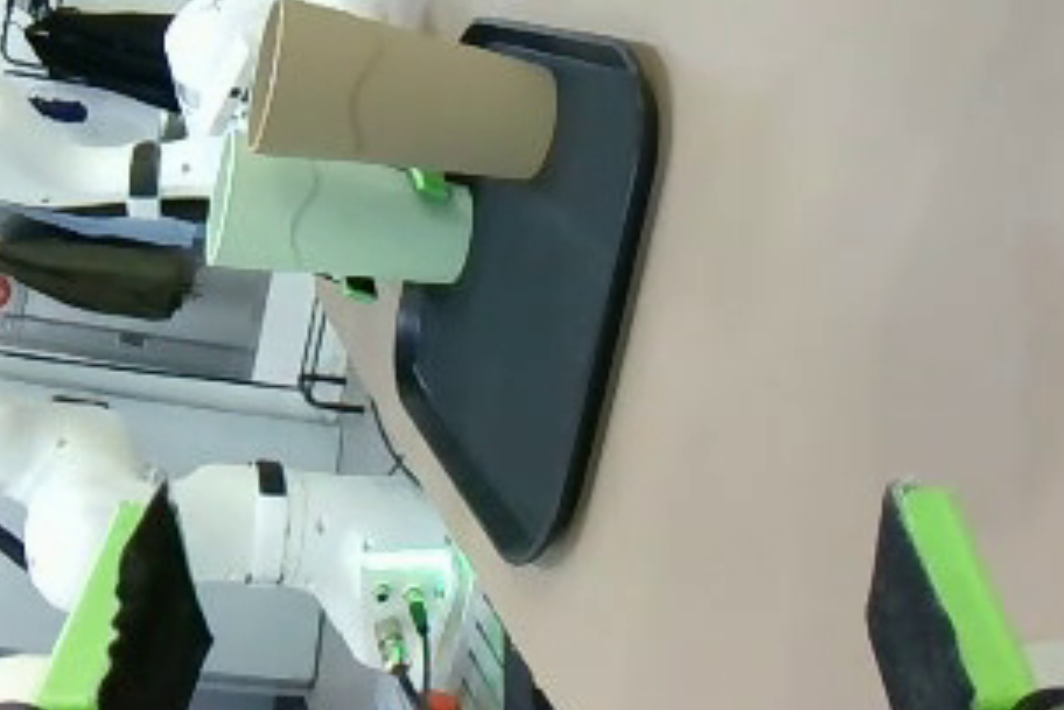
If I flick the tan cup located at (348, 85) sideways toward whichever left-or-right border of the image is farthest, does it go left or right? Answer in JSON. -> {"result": "right"}
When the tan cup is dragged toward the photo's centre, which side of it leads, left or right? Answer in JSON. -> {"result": "right"}
